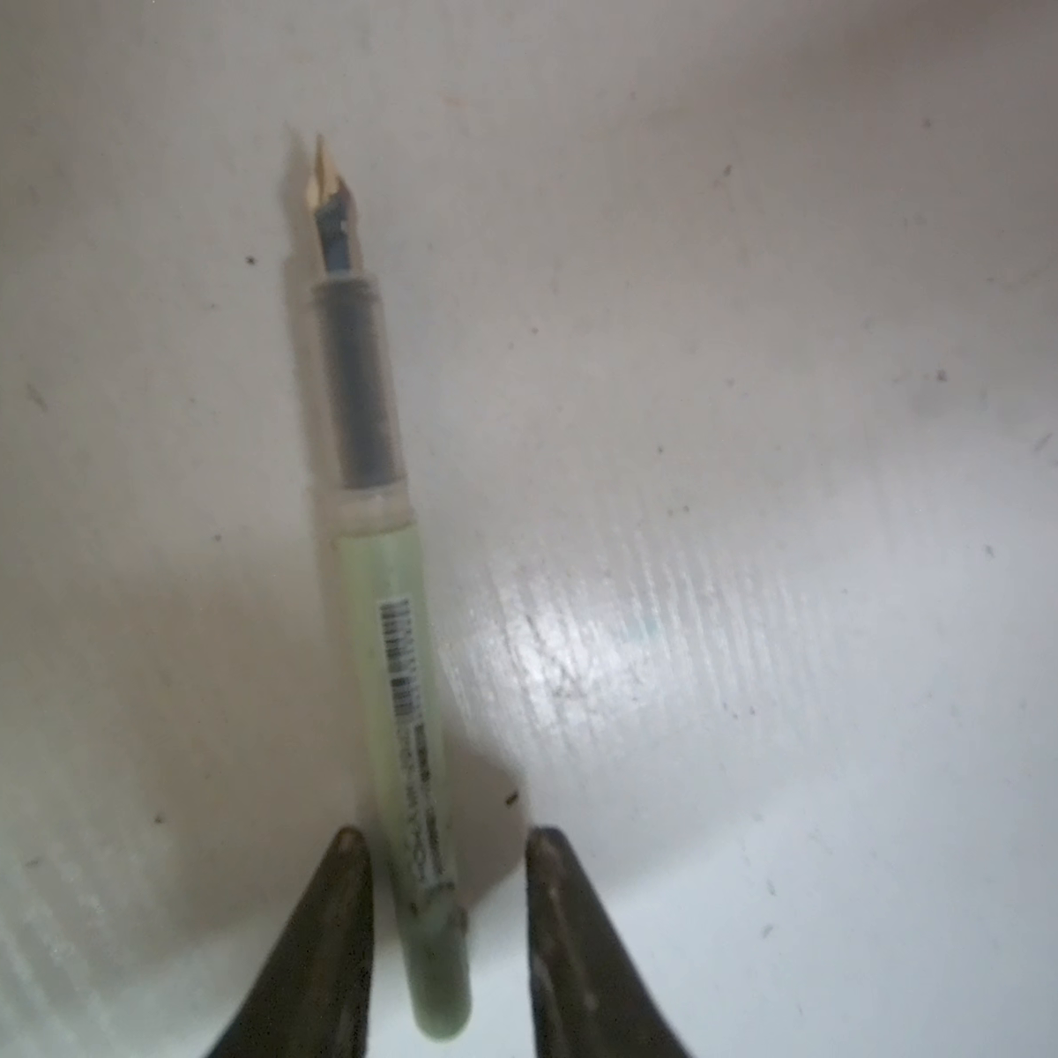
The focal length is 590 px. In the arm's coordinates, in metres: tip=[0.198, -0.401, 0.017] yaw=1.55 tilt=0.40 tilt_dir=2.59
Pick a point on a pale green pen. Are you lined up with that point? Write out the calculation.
Pale green pen: at (375, 512)
Spot straight below the gripper: (448, 868)
Error right in the image ≈ -0.011 m
Error up in the image ≈ 0.054 m
Image right, in the arm's axes = (cos(yaw), sin(yaw)) = (cos(1.55), sin(1.55)) = (0.021, 1.000)
Image up, in the arm's axes = (-sin(yaw), cos(yaw)) = (-1.000, 0.021)
Move = error right · image right + error up · image up = -0.011 · (0.021, 1.000) + 0.054 · (-1.000, 0.021) = (-0.054, -0.010) m
New position = tip + move = (0.198, -0.401) + (-0.054, -0.010) = (0.144, -0.411) m
Length of the move = √((-0.054)² + (-0.010)²) = 0.055 m
Lined up (within 0.02 m)? 0.055 ≥ 0.02, so no
